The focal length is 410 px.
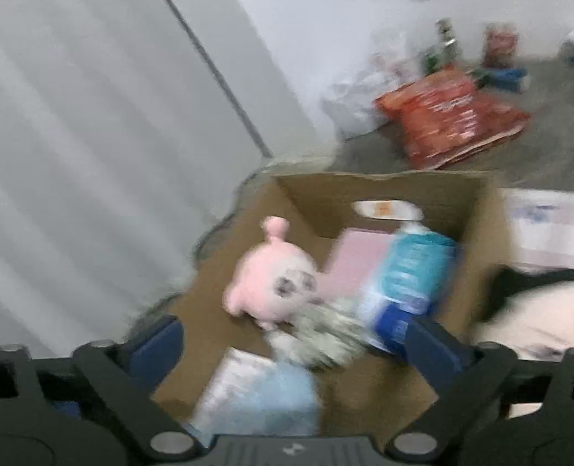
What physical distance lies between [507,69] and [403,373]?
1.359 metres

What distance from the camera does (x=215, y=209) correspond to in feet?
4.884

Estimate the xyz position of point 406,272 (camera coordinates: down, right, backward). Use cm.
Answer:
(3.9, 11.7, -39.5)

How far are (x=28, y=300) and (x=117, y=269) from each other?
0.306 meters

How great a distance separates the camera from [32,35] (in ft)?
3.003

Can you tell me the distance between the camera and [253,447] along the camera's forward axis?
0.057 metres

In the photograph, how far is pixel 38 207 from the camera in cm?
101.2

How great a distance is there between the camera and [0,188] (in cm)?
92.2

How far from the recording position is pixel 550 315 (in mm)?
233

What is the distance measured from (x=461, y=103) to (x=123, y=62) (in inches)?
41.07

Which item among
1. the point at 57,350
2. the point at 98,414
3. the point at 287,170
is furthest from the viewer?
the point at 287,170

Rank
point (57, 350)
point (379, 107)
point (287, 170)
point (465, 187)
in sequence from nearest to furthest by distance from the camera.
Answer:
1. point (465, 187)
2. point (57, 350)
3. point (379, 107)
4. point (287, 170)

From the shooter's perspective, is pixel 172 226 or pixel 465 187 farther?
pixel 172 226

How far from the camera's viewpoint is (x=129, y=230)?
1210 mm

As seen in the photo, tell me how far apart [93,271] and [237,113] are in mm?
787

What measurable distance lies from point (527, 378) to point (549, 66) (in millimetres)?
1603

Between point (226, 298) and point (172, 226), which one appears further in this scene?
point (172, 226)

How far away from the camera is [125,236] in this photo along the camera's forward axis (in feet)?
3.964

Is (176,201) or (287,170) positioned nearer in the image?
(176,201)

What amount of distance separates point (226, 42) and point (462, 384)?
1.390 metres

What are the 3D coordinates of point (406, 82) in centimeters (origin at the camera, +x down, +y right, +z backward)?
(-54.6, 43.1, -139.3)

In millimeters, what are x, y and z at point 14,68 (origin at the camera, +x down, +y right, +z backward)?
(-448, -756, -895)

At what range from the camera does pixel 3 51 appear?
85.9 centimetres
